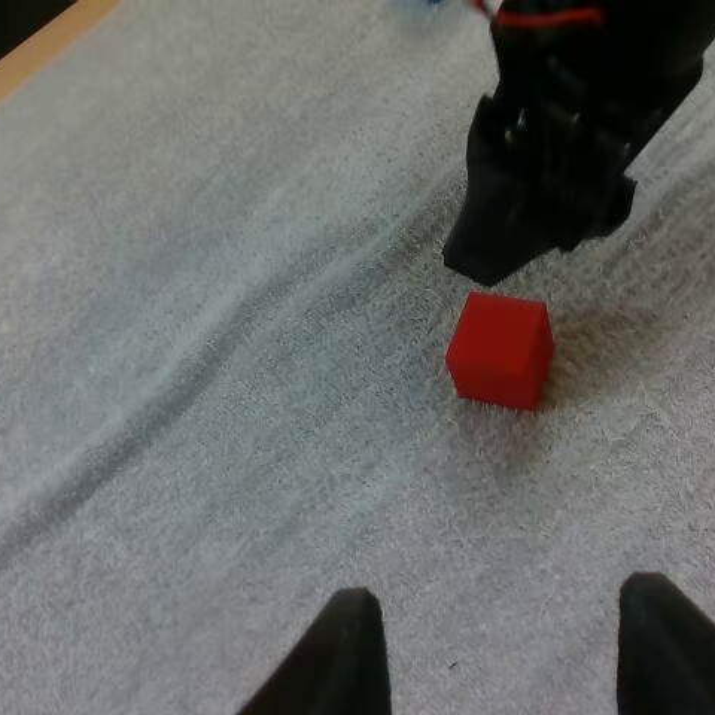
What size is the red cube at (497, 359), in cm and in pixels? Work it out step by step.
Physical size ~ 5.5 cm
Endpoints: (489, 404), (511, 296)
Size in the image = sqrt((511 - 489)**2 + (404 - 296)**2) = 110 px
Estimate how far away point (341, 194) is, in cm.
53.1
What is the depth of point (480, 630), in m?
0.392
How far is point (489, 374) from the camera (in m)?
0.416
